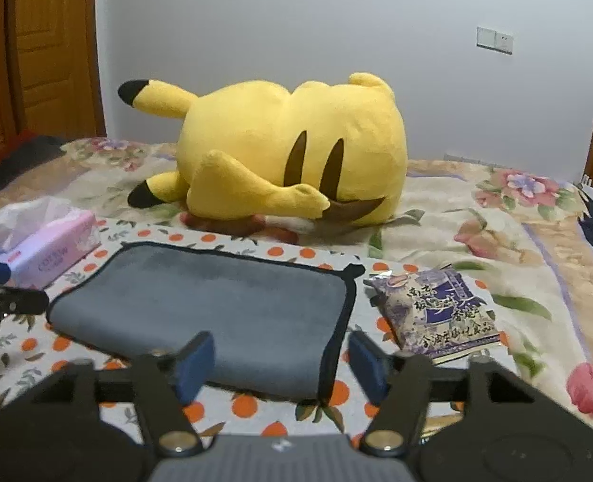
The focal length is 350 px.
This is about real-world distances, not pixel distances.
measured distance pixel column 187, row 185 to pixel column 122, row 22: 152.8 centimeters
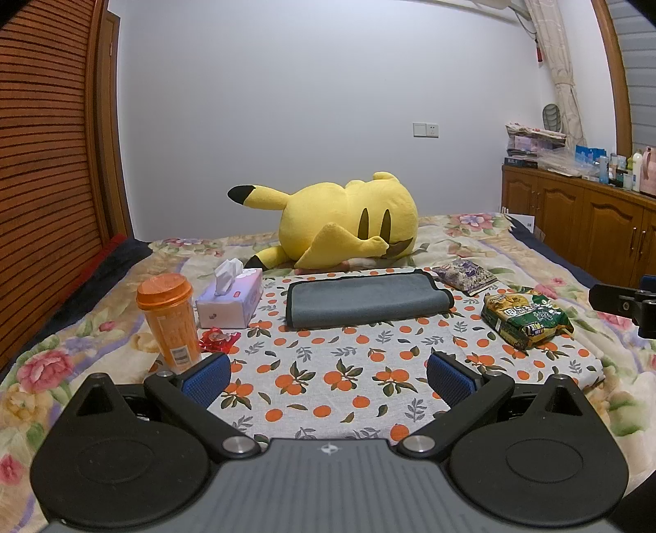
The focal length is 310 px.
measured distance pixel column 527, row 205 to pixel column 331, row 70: 148.6 centimeters
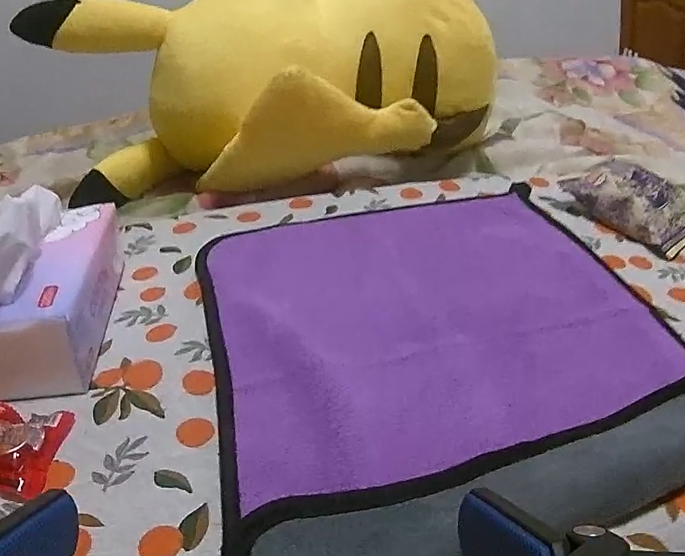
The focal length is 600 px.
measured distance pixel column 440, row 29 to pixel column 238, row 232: 31.8 centimeters
